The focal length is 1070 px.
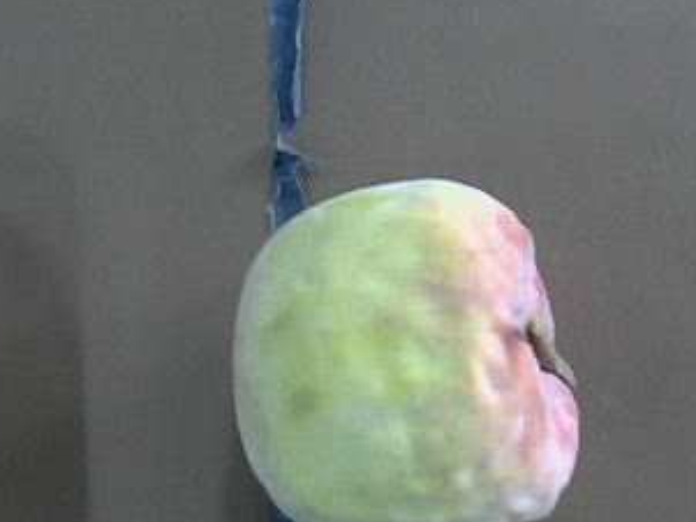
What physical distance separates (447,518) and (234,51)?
0.14 metres

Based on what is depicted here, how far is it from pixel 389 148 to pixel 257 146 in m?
0.03

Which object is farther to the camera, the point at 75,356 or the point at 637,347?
the point at 75,356

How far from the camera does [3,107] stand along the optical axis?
29.1 centimetres

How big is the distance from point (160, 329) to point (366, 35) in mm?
91

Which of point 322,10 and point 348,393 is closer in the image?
point 348,393

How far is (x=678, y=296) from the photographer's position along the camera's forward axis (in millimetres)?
252

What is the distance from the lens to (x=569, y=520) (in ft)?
0.82

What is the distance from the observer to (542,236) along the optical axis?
10.22 inches

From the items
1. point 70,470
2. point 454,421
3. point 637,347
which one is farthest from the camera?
point 70,470

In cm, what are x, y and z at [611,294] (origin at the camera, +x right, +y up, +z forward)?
(6.3, -0.8, 25.5)

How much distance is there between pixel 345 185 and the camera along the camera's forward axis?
271mm

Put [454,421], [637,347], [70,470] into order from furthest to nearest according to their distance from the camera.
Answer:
[70,470], [637,347], [454,421]

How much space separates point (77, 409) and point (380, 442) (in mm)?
113

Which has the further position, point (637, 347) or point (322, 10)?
point (322, 10)

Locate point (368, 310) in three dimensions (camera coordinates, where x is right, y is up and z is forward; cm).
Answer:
(0.4, -0.9, 19.7)

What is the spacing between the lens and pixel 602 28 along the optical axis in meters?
0.26

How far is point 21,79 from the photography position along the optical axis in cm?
29.1

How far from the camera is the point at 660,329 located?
25.1cm

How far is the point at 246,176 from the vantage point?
276 millimetres

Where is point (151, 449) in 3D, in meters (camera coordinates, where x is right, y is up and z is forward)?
(-0.050, -0.048, 0.271)

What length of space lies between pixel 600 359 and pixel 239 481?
0.09 metres

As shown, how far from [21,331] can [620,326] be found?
0.15 m
